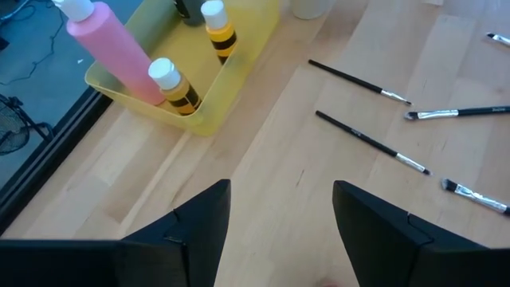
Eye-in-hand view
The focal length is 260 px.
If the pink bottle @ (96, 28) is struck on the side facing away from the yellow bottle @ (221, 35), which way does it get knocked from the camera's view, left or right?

right

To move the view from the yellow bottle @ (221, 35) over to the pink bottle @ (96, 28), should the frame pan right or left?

left

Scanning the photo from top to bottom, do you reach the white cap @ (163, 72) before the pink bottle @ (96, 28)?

no

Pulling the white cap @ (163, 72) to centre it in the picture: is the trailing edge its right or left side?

left

